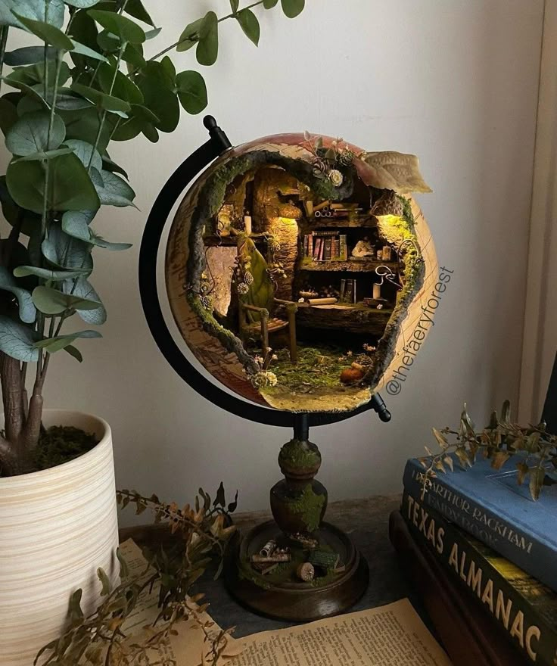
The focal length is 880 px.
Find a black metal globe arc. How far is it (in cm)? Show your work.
Location: (160, 322)
Opposite edges: (160, 193), (269, 424)
Size in the image = sqrt((269 - 160)^2 + (424 - 193)^2) = 255 px
True size ≈ 17.9 cm
Distance = focal length * true size / size in the image = 880 * 17.9 / 255 = 61.8 cm
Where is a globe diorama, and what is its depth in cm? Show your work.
Location: (301, 325)
Opposite edges: (297, 620), (301, 135)
Size in the image = sqrt((301 - 297)^2 + (620 - 135)^2) = 485 px
True size ≈ 32.1 cm
Distance = focal length * true size / size in the image = 880 * 32.1 / 485 = 58.2 cm
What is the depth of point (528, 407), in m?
0.79
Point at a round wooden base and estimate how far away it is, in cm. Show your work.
Location: (287, 584)
Opposite edges: (225, 575), (368, 581)
Size in the image = sqrt((368 - 225)^2 + (581 - 575)^2) = 143 px
True size ≈ 9.9 cm
Distance = focal length * true size / size in the image = 880 * 9.9 / 143 = 60.9 cm
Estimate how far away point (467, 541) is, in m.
0.57
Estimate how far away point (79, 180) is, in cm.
47.9
